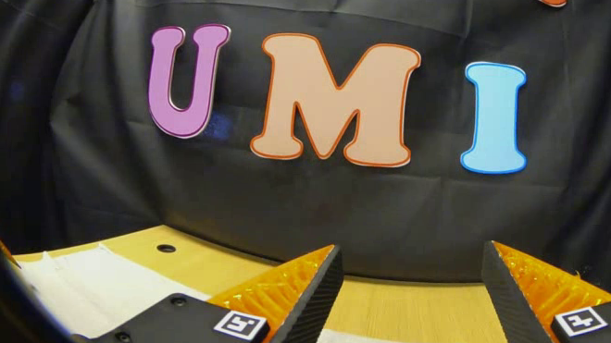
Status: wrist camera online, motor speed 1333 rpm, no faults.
[request] which is nearer, the point at (465, 16) or the point at (446, 331)
[reply] point at (446, 331)
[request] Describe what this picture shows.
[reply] A gripper with two orange-and-black fingers faces a wooden table and a black cloth backdrop bearing the colourful letters U, M and I.
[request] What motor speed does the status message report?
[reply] The reported motor speed is 1333 rpm.
[request] Estimate the distance from the camera to the table at (392, 314). Give it in centimeters. Round it.
[reply] 52
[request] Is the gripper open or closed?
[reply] It is open.
[request] How far into the scene is the point at (293, 226), counting from the camera? Give it in centimeters. Round it.
[reply] 66
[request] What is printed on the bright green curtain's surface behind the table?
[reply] The curtain is black, not green.
